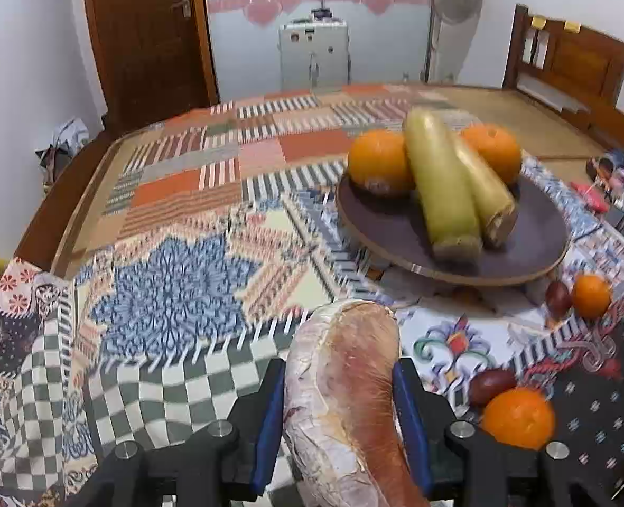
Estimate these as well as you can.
[request] how far away is the pale pink curved pomelo wedge near (359, 421) from the camera in this shot
In inches, please. Number only.
[reply] 3.8
[request] how far away is the patchwork-covered table near (184, 241) from the camera in this shot
In inches, please. Number only.
[reply] 10.6
[request] how far away is the spot at (264, 479) from the camera in this shot
In inches, please. Number only.
[reply] 2.6
